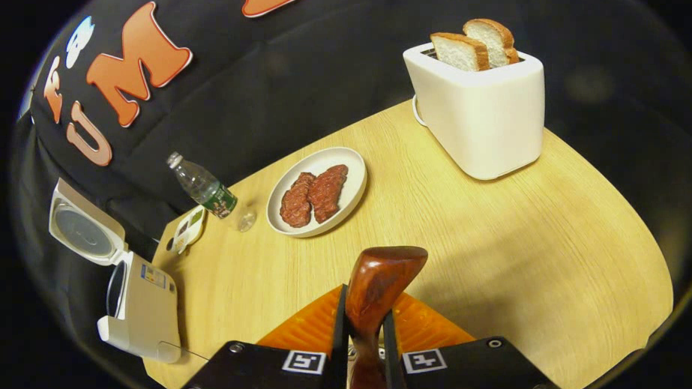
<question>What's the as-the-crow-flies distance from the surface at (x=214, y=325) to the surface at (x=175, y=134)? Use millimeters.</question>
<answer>Around 545 millimetres.</answer>
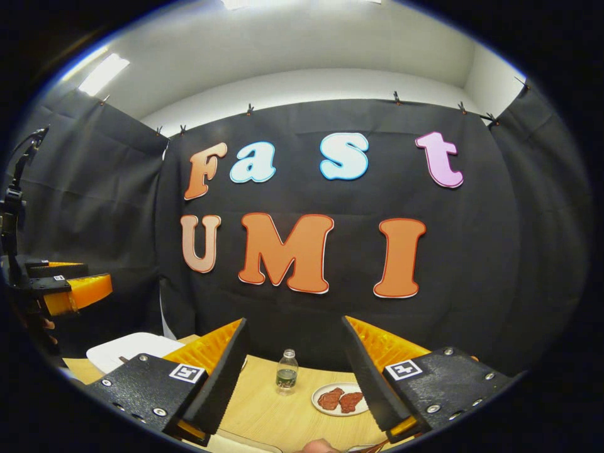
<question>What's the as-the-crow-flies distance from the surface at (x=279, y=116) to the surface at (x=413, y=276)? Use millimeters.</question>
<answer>Around 921 millimetres.</answer>
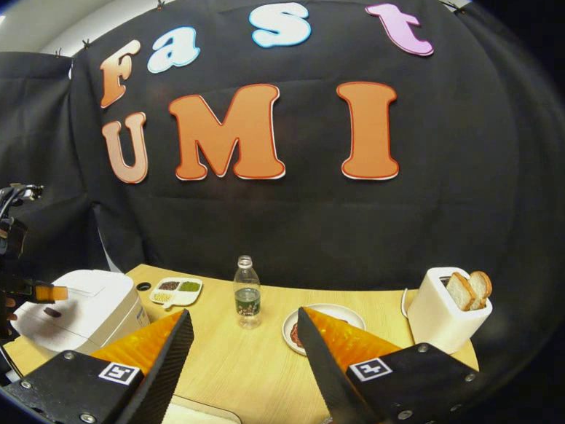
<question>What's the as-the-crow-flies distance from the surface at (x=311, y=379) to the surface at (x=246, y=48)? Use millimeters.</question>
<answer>Around 933 millimetres.</answer>
